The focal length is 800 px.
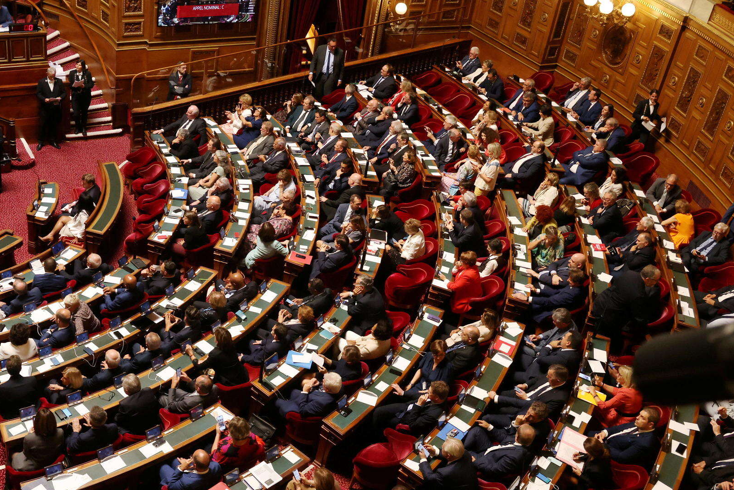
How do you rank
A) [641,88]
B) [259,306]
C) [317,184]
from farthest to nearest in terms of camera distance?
[641,88]
[317,184]
[259,306]

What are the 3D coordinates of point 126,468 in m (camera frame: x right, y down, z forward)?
(-2.22, 2.06, 7.07)

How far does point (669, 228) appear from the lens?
1212 cm

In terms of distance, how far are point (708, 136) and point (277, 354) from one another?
8.16m

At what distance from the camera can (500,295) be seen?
1020cm

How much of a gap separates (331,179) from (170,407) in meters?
5.79

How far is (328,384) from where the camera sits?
26.6ft

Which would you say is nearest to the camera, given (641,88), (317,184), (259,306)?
(259,306)

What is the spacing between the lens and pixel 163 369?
8439mm

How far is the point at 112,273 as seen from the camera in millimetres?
10317

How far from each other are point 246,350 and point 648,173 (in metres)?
7.98

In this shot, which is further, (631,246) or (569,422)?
(631,246)

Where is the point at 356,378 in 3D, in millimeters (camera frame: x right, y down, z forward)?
(-118, 1440, 8616)

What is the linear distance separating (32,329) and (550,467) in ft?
19.7

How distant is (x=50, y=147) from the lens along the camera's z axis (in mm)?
15394

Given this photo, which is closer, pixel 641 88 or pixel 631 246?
pixel 631 246

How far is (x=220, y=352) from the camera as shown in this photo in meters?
8.24

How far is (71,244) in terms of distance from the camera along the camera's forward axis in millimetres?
11156

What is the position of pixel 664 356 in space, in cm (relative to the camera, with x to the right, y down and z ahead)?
(66, 25, 189)

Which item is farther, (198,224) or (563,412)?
(198,224)

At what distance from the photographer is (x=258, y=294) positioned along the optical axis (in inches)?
394

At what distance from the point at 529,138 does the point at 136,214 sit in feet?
22.0

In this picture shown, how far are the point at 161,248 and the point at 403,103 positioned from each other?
5576mm
